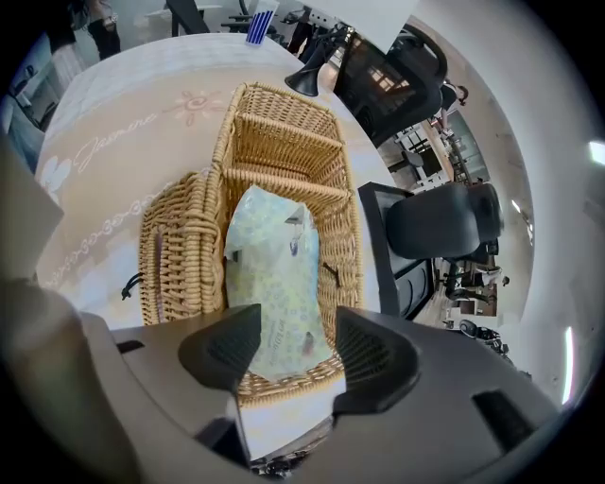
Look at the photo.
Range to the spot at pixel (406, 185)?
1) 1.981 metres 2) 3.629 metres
1)
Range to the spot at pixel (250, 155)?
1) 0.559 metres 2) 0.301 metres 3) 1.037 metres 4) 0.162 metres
4)
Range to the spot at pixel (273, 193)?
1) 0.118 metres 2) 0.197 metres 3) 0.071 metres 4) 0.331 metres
1)
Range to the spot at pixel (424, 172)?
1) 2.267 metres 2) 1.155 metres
1)
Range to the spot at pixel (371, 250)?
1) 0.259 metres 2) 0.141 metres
1)
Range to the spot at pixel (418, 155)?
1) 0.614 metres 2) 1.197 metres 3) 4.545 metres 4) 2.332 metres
1)
